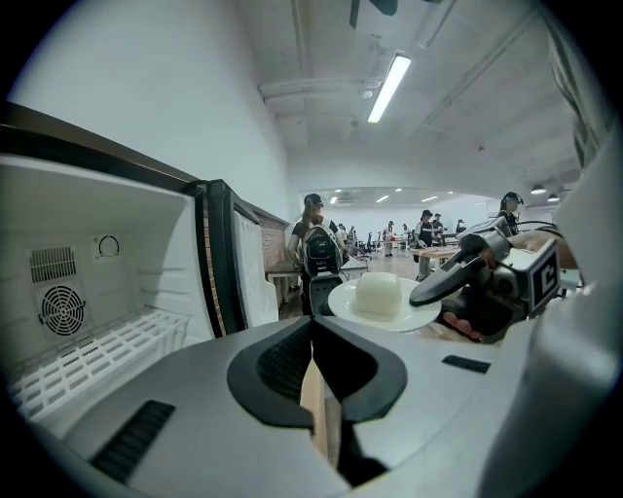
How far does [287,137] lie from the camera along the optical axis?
7.626ft

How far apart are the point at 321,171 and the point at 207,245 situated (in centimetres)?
306.4

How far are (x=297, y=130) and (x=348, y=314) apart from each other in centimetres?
295.3

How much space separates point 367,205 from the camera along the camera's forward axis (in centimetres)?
437.8

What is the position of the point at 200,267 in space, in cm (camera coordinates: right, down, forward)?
(-17.1, 3.0, 19.6)

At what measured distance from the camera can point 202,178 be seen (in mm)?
530

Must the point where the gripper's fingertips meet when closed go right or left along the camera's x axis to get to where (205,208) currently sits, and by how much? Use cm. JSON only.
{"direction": "left", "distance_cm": 17.2}

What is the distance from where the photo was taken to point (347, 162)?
9.065 ft

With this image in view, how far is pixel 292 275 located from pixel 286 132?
2.43 m

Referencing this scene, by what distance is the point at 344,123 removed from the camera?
6.647 feet

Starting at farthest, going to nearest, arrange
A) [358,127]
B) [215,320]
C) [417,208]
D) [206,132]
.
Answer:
[417,208]
[358,127]
[206,132]
[215,320]

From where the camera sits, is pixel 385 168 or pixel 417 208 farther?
pixel 417 208

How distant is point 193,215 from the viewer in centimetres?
18.8

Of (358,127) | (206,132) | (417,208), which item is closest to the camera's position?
(206,132)

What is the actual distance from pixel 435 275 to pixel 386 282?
0.07 meters

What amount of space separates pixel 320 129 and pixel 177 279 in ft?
10.11

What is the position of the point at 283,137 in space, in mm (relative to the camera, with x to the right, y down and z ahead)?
(-490, -2038, 2294)

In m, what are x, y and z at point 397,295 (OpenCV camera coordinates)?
(0.118, 0.063, 0.177)

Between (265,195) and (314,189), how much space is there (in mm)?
1693

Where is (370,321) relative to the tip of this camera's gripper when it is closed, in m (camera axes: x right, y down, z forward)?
(0.067, 0.038, 0.056)

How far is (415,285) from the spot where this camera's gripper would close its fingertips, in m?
0.18

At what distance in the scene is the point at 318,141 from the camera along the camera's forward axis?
266.9cm

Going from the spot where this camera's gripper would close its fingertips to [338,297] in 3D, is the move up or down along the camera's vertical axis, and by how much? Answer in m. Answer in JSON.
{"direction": "down", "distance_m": 0.027}

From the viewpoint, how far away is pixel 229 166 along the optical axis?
74.2cm

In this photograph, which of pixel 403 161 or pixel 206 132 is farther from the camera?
pixel 403 161

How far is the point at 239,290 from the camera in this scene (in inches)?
9.08

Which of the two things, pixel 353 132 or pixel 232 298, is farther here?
pixel 353 132
